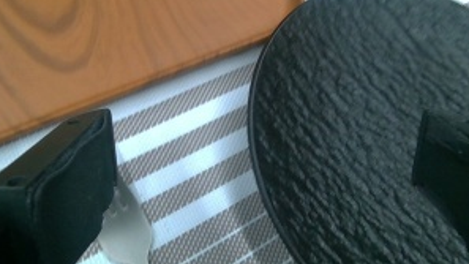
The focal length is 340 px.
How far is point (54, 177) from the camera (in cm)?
6.5
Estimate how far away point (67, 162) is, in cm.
7.0
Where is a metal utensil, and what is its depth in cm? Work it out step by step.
Position in the image: (125, 236)
Edges: (104, 252), (150, 228)
Apparent size = √((150 − 104)² + (252 − 228)²) = 52 px
Real size ≈ 2.3 cm
Distance = focal length × real size / apparent size = 340 × 2.3 / 52 = 15.0 cm
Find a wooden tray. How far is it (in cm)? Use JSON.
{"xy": [62, 7], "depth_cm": 20.1}
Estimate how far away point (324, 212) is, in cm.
17.2
